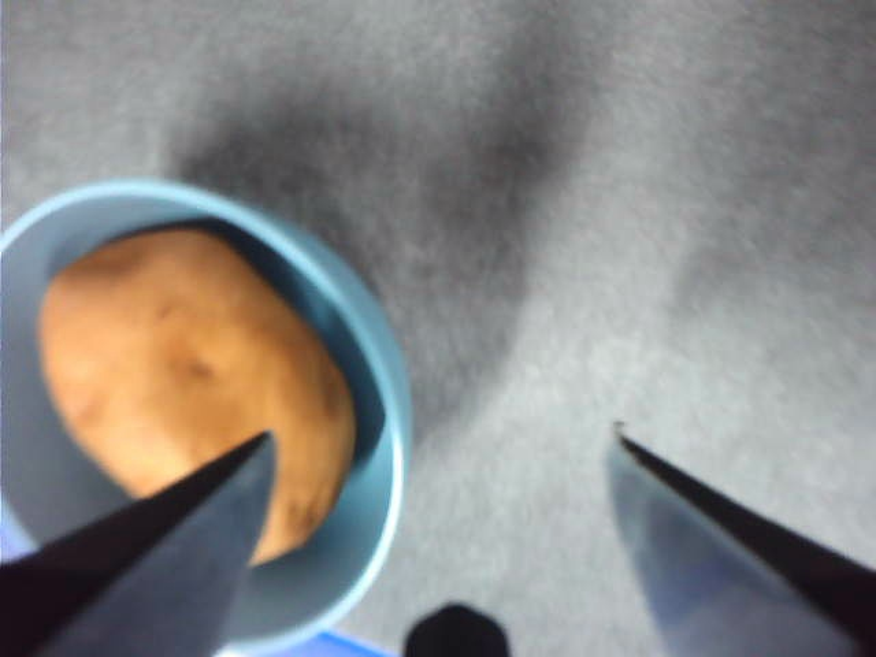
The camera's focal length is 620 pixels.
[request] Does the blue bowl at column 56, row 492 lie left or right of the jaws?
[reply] left
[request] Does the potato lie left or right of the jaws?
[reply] left
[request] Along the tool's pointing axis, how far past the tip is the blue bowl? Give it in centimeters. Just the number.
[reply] 3.2
